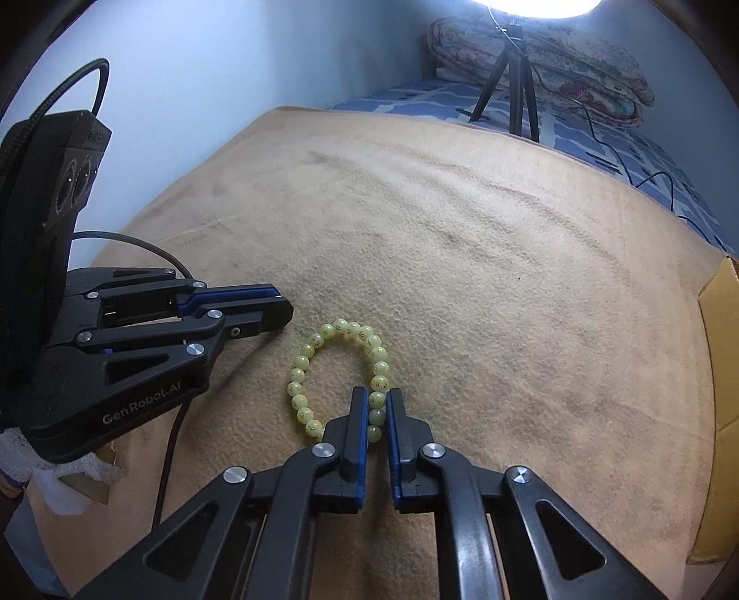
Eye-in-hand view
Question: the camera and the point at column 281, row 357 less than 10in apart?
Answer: Yes.

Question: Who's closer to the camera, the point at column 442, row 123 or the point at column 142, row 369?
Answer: The point at column 142, row 369.

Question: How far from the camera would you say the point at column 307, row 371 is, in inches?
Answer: 6in.

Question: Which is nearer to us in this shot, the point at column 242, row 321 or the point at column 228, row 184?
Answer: The point at column 242, row 321.

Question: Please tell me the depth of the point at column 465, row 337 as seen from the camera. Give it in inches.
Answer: 6in.

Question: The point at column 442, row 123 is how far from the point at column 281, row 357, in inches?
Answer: 15in.

